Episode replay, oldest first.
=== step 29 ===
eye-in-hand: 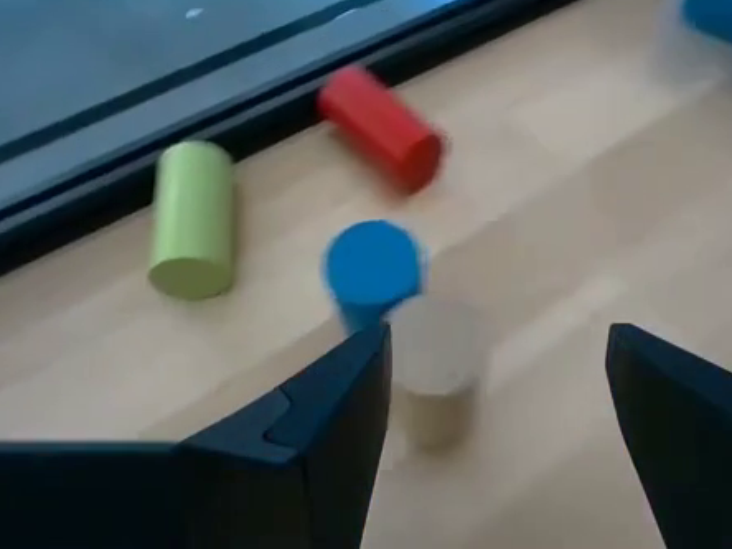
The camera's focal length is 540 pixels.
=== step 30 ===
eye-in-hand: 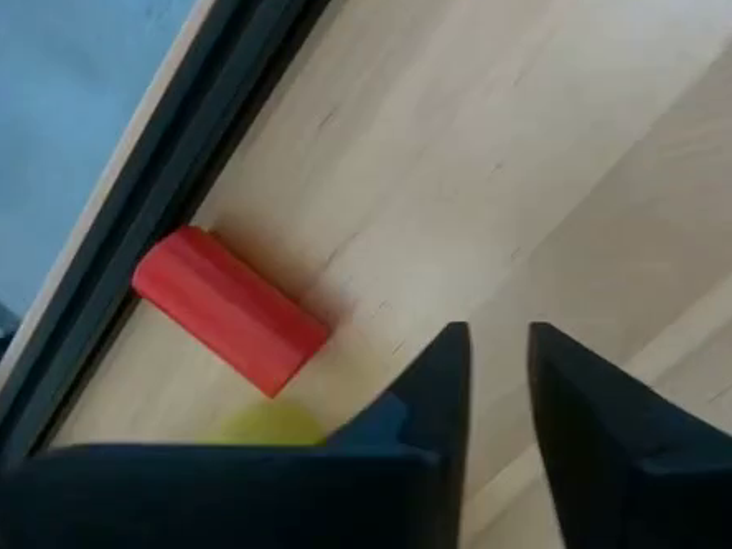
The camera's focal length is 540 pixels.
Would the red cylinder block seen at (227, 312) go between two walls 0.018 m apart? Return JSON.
{"estimate": false}
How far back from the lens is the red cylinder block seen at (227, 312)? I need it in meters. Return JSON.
{"estimate_m": 0.175}
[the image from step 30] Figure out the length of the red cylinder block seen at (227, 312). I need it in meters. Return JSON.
{"estimate_m": 0.063}
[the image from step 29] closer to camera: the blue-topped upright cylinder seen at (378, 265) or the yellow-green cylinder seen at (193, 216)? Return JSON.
{"estimate": "blue-topped upright cylinder"}
